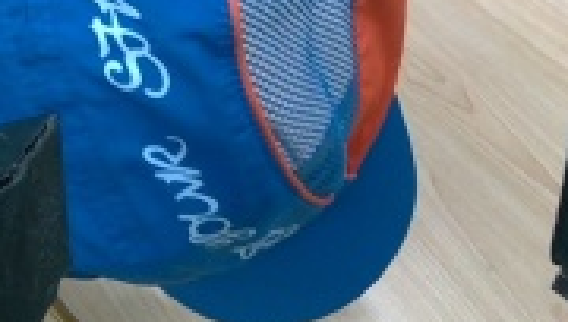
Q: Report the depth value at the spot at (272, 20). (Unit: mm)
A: The distance from the camera to the spot at (272, 20) is 160 mm.
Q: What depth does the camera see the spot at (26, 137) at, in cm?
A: Seen from the camera, the spot at (26, 137) lies at a depth of 8.8 cm.
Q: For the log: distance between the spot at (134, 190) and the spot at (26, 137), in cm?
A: Measured in 3D, the distance from the spot at (134, 190) to the spot at (26, 137) is 7.9 cm.
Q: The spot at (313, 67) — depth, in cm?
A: The camera sees the spot at (313, 67) at a depth of 17.7 cm.
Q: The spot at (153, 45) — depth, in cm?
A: Relative to the camera, the spot at (153, 45) sits at a depth of 14.8 cm.
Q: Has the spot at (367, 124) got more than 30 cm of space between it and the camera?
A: no
